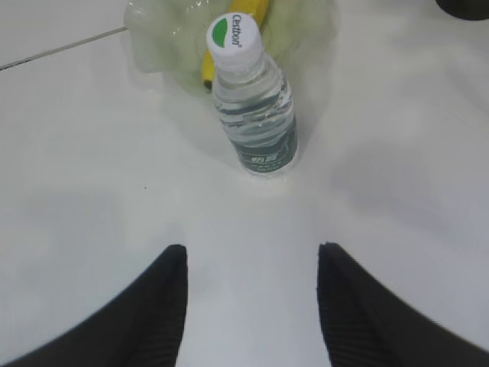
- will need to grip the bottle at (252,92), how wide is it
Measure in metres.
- approximately 0.055 meters
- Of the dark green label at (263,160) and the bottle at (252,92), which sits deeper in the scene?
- the dark green label
